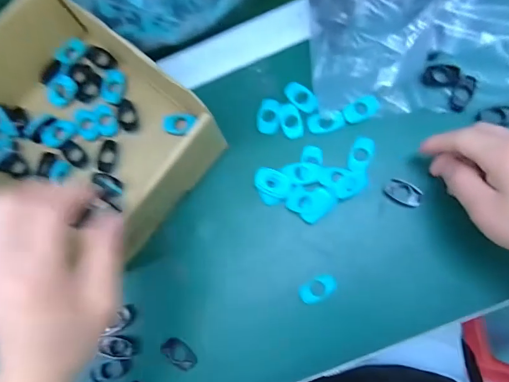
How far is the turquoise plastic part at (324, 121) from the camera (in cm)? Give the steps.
Endpoints: (307, 125), (344, 119)
True span: about 3.5 cm
Apparent span = sqrt((344 - 307)^2 + (125 - 119)^2) = 37 px
Focal length: about 380 px
Distance = focal length * true span / apparent span = 380 * 3.5 / 37 = 35.9 cm
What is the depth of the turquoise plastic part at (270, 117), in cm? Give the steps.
Endpoints: (268, 98), (268, 135)
True span: about 3.4 cm
Apparent span = 135 - 98 = 37 px
Distance = focal length * true span / apparent span = 380 * 3.4 / 37 = 34.9 cm
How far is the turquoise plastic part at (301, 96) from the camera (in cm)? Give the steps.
Endpoints: (287, 85), (317, 109)
True span: about 3.7 cm
Apparent span = sqrt((317 - 287)^2 + (109 - 85)^2) = 38 px
Distance = focal length * true span / apparent span = 380 * 3.7 / 38 = 37.0 cm
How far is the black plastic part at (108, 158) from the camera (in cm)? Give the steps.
Endpoints: (112, 140), (103, 172)
True span: about 3.2 cm
Apparent span = sqrt((112 - 103)^2 + (172 - 140)^2) = 33 px
Distance = focal length * true span / apparent span = 380 * 3.2 / 33 = 36.8 cm
